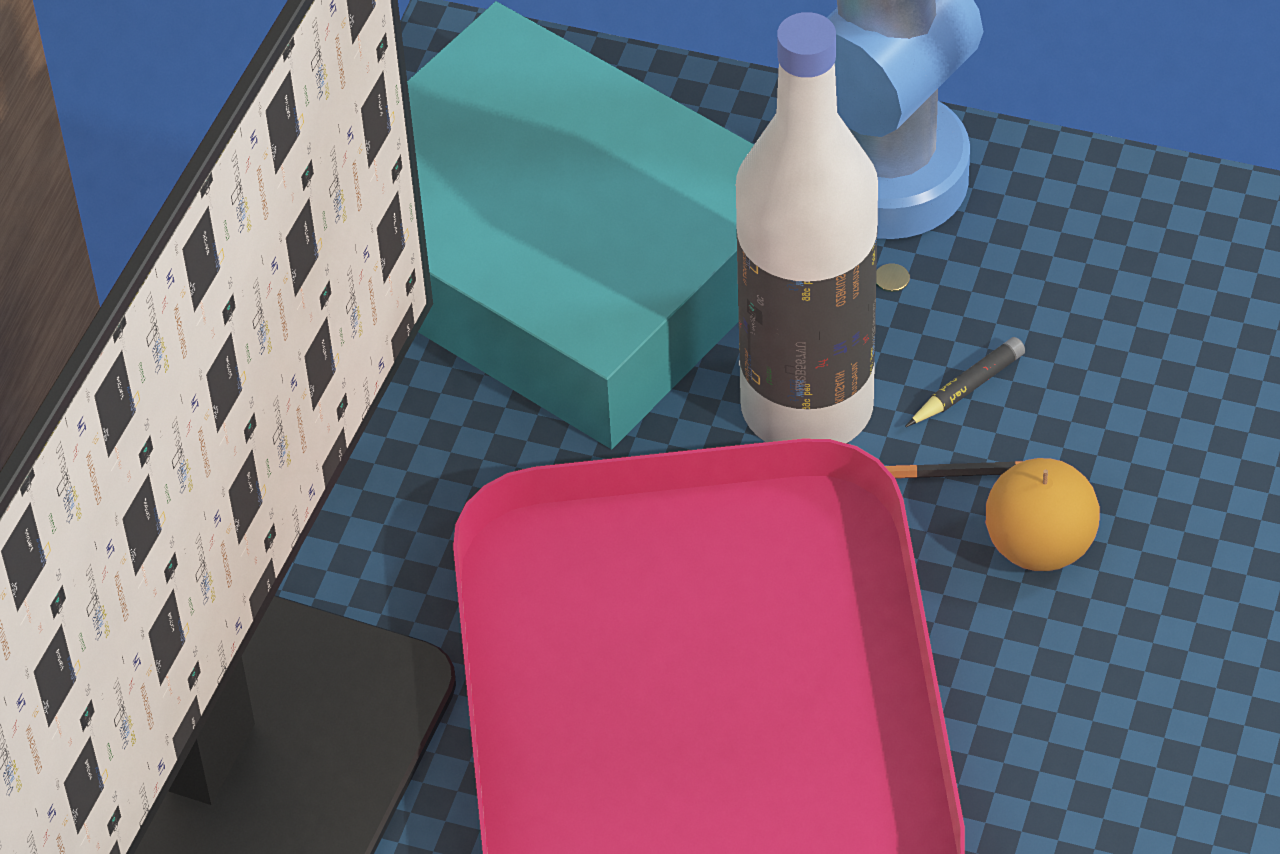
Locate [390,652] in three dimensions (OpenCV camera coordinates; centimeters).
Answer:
(-13.5, 12.2, 214.3)

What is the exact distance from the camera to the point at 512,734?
2.12 meters

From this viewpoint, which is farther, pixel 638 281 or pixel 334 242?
pixel 638 281

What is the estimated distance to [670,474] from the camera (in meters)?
2.20

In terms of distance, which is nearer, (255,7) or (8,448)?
(8,448)

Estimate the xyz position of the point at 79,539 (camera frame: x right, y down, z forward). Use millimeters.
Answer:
(-254, 51, 1786)

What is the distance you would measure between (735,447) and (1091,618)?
21.8cm

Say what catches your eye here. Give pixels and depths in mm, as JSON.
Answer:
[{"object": "bottle", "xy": [806, 255], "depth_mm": 2097}, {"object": "box", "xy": [571, 223], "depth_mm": 2258}]

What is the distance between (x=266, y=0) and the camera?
12.139 ft

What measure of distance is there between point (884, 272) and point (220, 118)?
59.2cm

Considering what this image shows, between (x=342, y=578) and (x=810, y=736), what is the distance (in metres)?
0.28

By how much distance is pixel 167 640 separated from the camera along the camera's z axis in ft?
6.33

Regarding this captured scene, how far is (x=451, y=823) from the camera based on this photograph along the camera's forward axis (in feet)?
6.84

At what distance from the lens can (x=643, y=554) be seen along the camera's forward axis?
2.19 m

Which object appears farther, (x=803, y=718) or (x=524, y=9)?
(x=524, y=9)

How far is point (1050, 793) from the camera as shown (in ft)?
6.84

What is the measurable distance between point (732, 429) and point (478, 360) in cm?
15.3

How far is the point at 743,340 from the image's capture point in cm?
219.1
